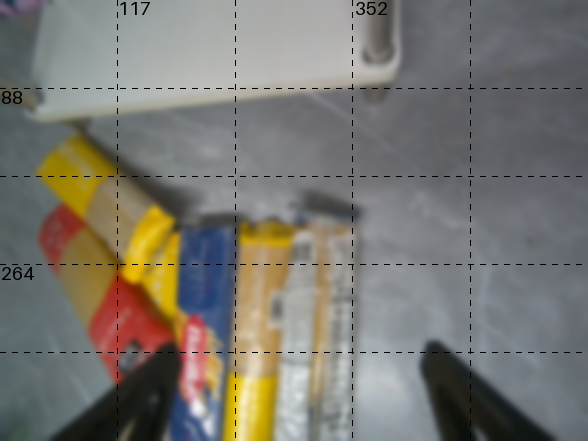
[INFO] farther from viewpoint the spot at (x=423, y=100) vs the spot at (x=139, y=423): The spot at (x=423, y=100)
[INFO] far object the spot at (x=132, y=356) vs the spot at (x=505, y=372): The spot at (x=132, y=356)
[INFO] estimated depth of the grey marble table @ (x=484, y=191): 25.6 cm
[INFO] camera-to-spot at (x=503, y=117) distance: 25.8 cm
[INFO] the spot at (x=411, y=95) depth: 28.5 cm
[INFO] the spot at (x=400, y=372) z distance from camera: 26.0 cm
